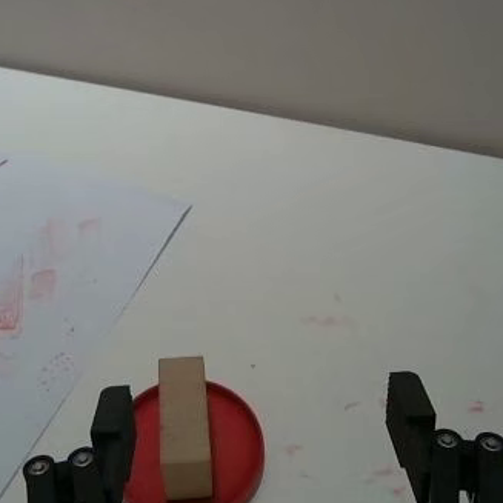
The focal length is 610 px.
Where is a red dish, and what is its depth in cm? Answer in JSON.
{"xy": [233, 471], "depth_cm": 26.9}
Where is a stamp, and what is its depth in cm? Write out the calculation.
Location: (185, 422)
Edge pixels: (183, 357), (186, 498)
Apparent span = sqrt((186 - 183)**2 + (498 - 357)**2) = 141 px
Physical span ~ 5.8 cm
Depth = focal length * physical span / apparent span = 610 * 5.8 / 141 = 25.1 cm
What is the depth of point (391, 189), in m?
0.388
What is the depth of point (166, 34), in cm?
43.8
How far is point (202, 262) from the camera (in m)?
0.345
